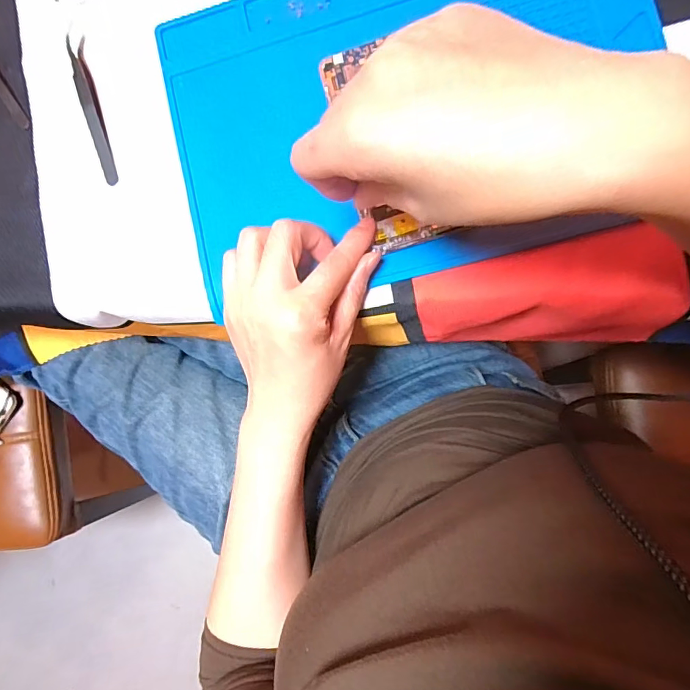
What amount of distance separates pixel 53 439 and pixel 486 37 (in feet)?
2.411

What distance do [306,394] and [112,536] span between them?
1.044m

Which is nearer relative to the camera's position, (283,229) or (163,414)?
(283,229)

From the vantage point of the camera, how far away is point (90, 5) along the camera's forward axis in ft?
1.139

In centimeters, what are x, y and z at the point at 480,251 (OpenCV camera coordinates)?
(8.5, -5.8, 31.0)

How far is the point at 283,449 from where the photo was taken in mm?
302

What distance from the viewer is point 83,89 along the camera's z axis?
1.094 ft

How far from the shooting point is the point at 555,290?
307mm

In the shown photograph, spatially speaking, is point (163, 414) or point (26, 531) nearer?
point (163, 414)

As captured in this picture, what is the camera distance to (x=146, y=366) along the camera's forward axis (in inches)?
19.52

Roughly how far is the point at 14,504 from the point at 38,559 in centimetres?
55.0

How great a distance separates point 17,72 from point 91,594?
3.795ft

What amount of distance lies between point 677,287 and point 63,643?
4.673ft

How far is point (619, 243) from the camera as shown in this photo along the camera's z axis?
295 mm

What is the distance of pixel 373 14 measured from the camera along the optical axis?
33.5 centimetres

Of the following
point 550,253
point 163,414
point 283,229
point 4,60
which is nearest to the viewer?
point 283,229

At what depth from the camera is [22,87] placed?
1.126ft

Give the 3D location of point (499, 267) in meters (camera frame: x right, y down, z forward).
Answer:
(0.098, -0.047, 0.311)

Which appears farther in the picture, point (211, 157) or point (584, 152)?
point (211, 157)

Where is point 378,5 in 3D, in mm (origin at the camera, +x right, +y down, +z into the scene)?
(21, -230, 336)

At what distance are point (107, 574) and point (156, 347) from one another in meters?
0.874

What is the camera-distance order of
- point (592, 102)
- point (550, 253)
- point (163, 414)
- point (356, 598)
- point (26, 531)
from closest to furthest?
point (592, 102)
point (356, 598)
point (550, 253)
point (163, 414)
point (26, 531)

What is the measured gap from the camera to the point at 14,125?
0.341 m
